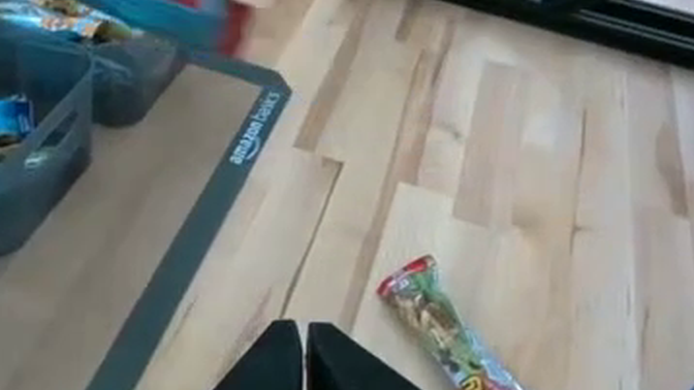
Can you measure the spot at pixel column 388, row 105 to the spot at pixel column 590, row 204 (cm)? Approximately 17.6 cm.
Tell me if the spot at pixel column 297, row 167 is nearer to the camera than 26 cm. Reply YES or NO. NO.
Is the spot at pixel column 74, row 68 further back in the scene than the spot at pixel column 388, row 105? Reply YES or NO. NO.
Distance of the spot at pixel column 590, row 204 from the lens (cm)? Approximately 51.9 cm.
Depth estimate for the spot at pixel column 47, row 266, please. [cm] Approximately 37.4 cm.
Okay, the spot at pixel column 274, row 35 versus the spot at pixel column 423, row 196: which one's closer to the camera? The spot at pixel column 423, row 196.
